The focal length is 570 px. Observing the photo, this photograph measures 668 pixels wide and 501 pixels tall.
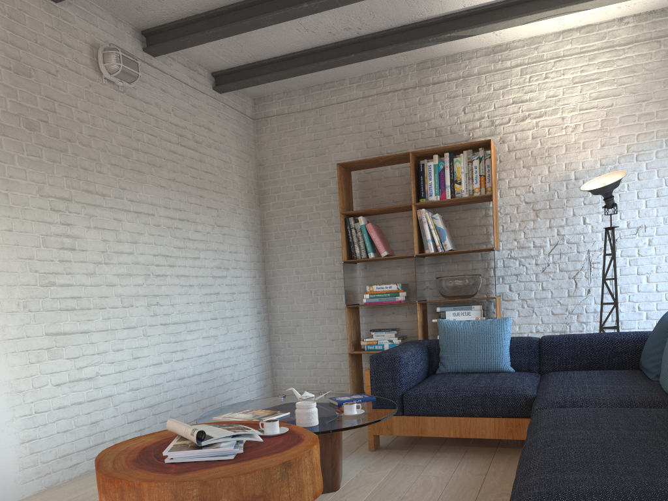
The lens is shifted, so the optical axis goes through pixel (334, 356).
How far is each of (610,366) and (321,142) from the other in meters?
3.33

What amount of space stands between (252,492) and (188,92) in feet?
12.9

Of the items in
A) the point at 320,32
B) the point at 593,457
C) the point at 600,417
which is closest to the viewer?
the point at 593,457

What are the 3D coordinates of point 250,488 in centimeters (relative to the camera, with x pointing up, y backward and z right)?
(-44, -190, -28)

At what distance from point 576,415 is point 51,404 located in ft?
9.45

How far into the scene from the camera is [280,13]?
12.3ft

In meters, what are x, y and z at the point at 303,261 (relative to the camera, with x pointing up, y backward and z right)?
(0.94, -5.68, -0.30)

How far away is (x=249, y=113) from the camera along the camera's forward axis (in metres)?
5.60

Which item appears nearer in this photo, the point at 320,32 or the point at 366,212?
the point at 320,32

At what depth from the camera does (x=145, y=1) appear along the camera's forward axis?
3778mm

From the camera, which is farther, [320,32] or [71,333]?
[320,32]

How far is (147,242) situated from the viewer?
4181 mm

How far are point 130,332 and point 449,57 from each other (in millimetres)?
3564

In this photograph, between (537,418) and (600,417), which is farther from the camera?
(537,418)

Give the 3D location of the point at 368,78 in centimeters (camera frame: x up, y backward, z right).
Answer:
(255, -522, 32)

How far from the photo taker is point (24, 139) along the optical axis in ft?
10.6

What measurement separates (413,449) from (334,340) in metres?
2.15

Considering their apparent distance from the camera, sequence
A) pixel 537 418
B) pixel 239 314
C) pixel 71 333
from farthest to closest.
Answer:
1. pixel 239 314
2. pixel 71 333
3. pixel 537 418

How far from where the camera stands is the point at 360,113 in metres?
5.28

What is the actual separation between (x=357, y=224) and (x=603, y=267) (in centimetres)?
206

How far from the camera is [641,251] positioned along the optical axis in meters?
4.57

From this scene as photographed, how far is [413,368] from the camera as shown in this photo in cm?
377

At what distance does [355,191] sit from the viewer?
5.39 m
